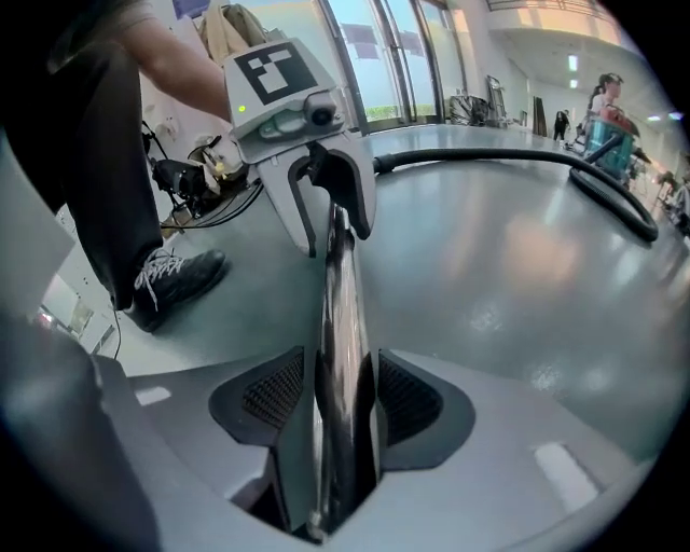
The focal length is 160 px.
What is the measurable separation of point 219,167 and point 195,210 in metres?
0.429

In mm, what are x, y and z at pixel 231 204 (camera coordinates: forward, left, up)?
(882, 707, 413)

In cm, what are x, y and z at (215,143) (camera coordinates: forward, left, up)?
(74.5, 83.8, 82.6)

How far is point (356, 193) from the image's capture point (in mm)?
163

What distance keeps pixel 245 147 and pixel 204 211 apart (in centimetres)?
134.8

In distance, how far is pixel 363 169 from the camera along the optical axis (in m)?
0.155

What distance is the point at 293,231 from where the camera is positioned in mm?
143

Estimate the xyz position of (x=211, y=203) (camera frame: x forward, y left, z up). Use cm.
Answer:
(100.4, 100.0, 50.6)

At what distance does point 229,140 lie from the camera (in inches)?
30.90

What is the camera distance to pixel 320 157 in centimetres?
16.0

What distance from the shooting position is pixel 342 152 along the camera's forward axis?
148mm

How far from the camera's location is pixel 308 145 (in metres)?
0.141

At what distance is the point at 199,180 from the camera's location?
80.1 cm

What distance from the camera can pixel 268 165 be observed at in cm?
13.2
